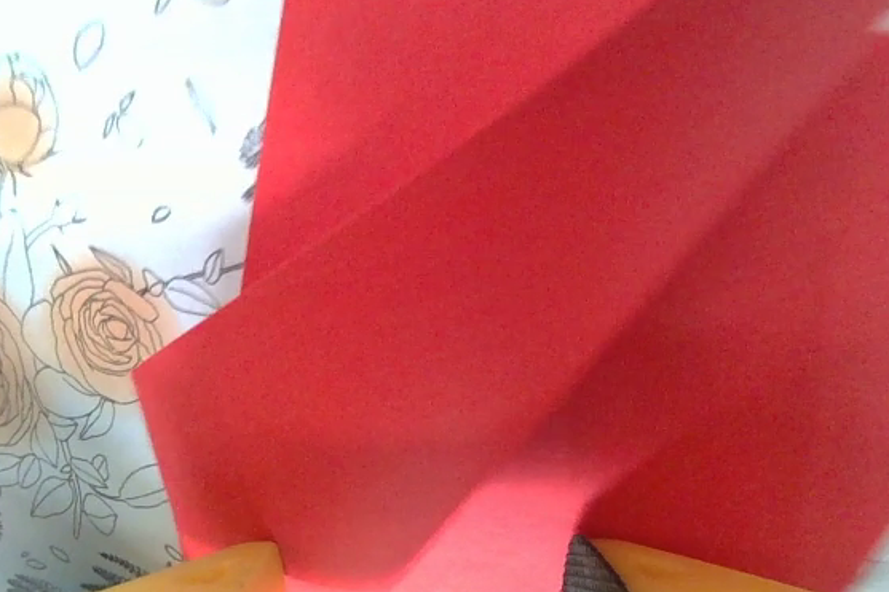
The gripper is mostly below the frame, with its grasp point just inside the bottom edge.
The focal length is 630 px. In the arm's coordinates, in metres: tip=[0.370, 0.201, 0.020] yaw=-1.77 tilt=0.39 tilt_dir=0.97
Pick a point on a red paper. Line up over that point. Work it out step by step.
Red paper: at (332, 414)
Spot straight below the gripper: (441, 550)
Error right in the picture: about -0.015 m
Error up in the picture: about 0.023 m
Picture right, in the arm's axes = (cos(yaw), sin(yaw)) = (cos(-1.77), sin(-1.77)) = (-0.198, -0.980)
Picture up, in the arm's axes = (-sin(yaw), cos(yaw)) = (0.980, -0.198)
Move = error right * picture right + error up * picture up = -0.015 * (-0.198, -0.980) + 0.023 * (0.980, -0.198) = (0.026, 0.010) m
New position = tip + move = (0.370, 0.201) + (0.026, 0.010) = (0.396, 0.211) m
Distance to move = sqrt(0.026^2 + 0.010^2) = 0.028 m
Lined up already (within 0.02 m)? 0.028 >= 0.02, so no
